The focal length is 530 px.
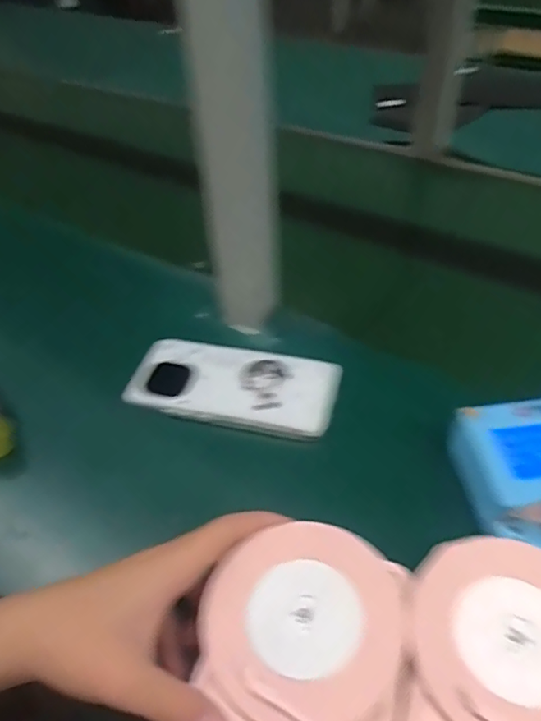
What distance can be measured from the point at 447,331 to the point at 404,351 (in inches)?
2.15

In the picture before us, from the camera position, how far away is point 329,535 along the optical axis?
29.7cm

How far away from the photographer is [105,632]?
247 millimetres

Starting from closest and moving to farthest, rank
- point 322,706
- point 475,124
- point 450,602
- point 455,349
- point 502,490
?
point 322,706 < point 450,602 < point 502,490 < point 455,349 < point 475,124

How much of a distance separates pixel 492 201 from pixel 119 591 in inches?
32.91

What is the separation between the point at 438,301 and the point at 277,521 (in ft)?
1.260

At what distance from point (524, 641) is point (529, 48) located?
132.2cm

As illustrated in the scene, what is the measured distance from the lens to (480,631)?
258 millimetres

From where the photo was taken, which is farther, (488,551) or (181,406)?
(181,406)

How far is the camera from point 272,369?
0.442 metres

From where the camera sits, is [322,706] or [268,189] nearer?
[322,706]

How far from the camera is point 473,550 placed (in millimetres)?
283

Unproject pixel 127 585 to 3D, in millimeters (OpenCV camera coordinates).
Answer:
(-72, 114, 264)

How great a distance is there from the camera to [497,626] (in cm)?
25.9

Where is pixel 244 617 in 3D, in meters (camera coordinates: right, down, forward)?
(-0.013, 0.132, 0.268)

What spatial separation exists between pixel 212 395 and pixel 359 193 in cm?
48.1

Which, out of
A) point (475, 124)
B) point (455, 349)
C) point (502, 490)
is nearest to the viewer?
point (502, 490)

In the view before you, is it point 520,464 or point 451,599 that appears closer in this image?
point 451,599

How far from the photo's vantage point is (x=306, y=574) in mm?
278

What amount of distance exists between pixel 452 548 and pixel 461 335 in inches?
14.56

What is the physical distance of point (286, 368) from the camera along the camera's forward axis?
443 mm

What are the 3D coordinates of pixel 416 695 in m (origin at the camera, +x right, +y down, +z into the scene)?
(0.069, 0.158, 0.243)

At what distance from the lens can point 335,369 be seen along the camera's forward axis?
1.428 feet
